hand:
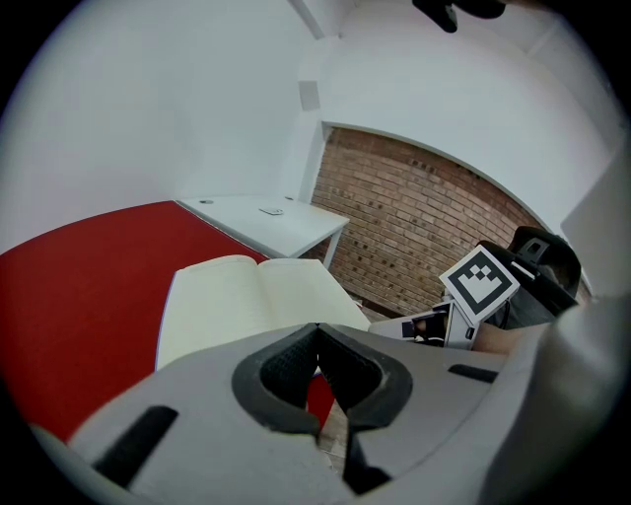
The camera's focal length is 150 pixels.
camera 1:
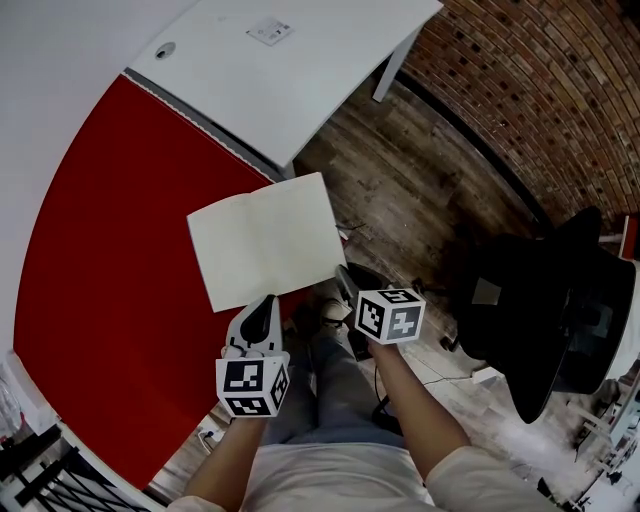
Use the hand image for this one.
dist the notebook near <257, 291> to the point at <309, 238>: 29.3 cm
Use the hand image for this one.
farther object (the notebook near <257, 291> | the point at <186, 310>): the notebook near <257, 291>
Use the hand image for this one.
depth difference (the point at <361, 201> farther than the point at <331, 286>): 87.7 cm
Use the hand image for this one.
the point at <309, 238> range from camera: 47.9 cm
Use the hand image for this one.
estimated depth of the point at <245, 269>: 23.8 cm
